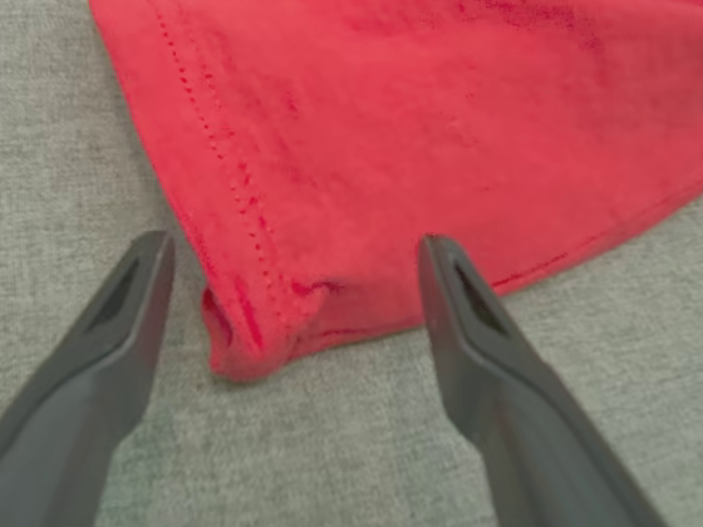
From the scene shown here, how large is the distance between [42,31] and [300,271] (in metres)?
0.10

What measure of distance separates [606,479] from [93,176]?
0.353 feet

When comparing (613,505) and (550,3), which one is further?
(550,3)

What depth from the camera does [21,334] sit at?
0.10m

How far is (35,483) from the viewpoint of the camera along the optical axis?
61mm

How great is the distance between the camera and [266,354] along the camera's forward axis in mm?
106

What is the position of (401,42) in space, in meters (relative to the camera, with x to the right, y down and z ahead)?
(0.011, -0.050, 0.136)

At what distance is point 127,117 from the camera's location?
0.14 meters

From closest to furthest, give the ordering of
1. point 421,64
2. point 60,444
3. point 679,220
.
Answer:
point 60,444, point 421,64, point 679,220

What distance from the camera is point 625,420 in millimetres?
136

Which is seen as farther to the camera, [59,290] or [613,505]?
[59,290]

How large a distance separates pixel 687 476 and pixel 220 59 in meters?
0.13

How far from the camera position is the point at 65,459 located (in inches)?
2.51

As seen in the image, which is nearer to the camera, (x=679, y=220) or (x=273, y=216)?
(x=273, y=216)

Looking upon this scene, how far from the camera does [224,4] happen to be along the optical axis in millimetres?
129

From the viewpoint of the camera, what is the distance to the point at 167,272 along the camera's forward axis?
93mm

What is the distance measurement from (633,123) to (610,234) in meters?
0.03

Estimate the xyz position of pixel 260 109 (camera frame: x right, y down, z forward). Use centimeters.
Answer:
(-1.8, -3.1, 11.9)

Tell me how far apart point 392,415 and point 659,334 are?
0.231ft

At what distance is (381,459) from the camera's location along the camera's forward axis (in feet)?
0.38

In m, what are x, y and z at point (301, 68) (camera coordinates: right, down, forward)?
(-0.010, -0.040, 0.123)

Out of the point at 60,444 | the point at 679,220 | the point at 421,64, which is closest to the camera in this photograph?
the point at 60,444

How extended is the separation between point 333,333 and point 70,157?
68 mm
